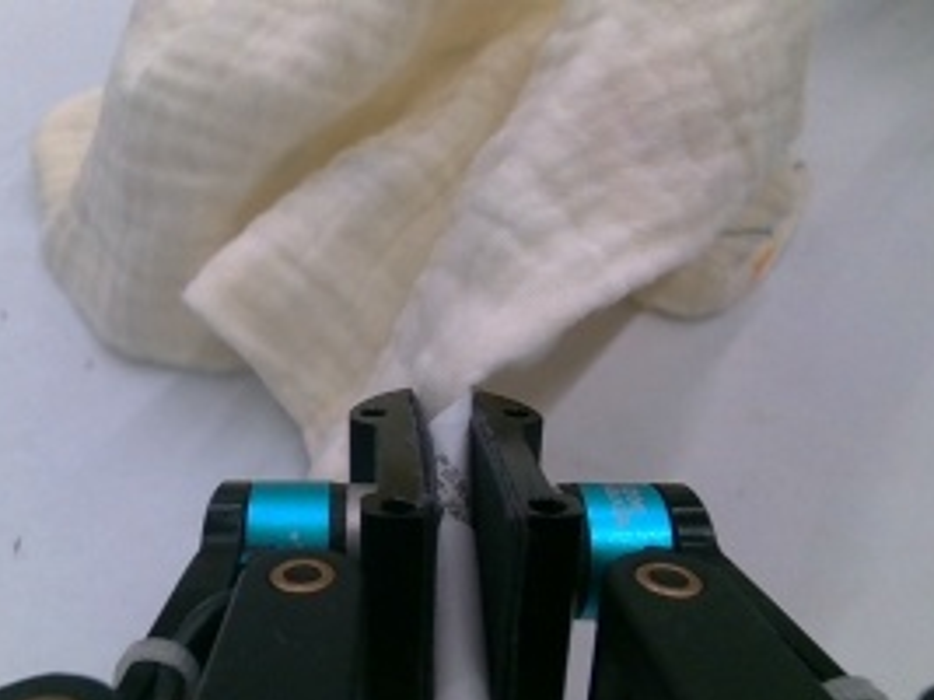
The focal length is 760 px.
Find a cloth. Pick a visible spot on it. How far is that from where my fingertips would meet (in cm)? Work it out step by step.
Where the fingertips would meet: at (429, 470), depth ≈ 11.4 cm
Cloth: at (365, 183), depth ≈ 16.5 cm
Ahead = object depth - fingertip depth = 16.5 - 11.4 = 5.1 cm
Right of the fingertips ≈ -0.9 cm
Down from the fingertips ≈ -5.9 cm
Total distance = sqrt(ahead^2 + right^2 + down^2) = sqrt(5.1^2 + (-0.9)^2 + (-5.9)^2) = 7.9 cm
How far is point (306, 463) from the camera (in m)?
0.17
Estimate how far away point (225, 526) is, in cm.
8.4
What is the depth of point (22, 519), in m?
0.17
